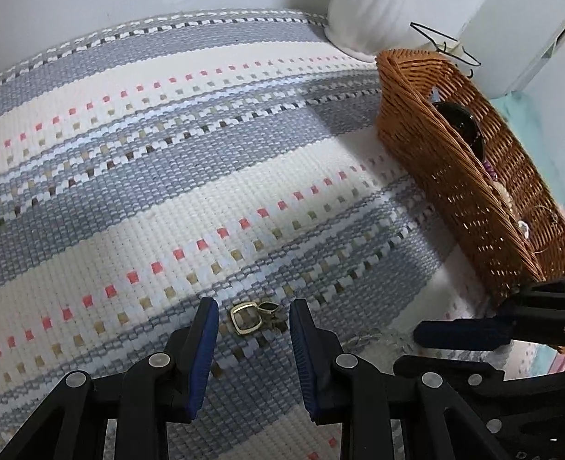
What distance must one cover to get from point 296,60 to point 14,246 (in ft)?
0.87

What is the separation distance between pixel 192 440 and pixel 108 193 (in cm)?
13.1

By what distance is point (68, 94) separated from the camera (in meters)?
0.14

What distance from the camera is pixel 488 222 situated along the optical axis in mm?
157

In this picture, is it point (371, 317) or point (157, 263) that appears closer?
point (157, 263)

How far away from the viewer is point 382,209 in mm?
186

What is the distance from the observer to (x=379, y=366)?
0.460ft

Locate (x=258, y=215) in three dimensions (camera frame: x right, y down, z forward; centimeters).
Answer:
(-1.3, -0.8, 15.5)

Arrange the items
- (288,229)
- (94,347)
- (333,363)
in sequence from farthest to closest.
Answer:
(288,229), (94,347), (333,363)

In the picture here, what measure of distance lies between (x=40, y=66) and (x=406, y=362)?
31.8 cm

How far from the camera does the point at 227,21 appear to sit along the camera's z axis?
21.9 centimetres

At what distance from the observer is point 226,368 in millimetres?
117

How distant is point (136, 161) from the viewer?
144 millimetres

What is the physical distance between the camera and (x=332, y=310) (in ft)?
0.48

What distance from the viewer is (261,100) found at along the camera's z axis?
0.19 meters

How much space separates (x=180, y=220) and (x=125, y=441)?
0.11 m

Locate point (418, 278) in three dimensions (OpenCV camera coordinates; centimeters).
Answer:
(9.3, 3.2, 17.5)

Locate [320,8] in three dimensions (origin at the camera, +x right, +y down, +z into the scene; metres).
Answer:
(0.060, -0.296, 0.295)

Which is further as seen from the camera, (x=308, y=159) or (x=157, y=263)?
(x=308, y=159)

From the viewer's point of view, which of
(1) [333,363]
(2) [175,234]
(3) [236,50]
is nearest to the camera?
(1) [333,363]

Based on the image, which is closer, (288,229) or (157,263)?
(157,263)

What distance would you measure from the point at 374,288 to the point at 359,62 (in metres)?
0.26

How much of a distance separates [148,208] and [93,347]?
76 mm
